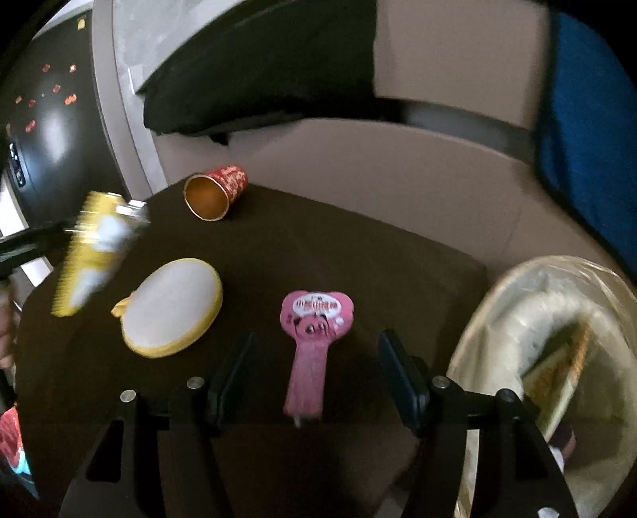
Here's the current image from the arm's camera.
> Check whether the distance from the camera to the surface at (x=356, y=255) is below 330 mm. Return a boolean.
true
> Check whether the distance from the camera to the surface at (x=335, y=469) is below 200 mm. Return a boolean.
true
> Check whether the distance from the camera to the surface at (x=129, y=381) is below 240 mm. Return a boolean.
true
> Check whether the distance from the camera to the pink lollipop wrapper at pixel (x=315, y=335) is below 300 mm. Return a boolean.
true
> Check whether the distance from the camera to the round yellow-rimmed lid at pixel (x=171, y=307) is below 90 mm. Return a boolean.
false
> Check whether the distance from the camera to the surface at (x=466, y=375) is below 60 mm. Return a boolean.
false
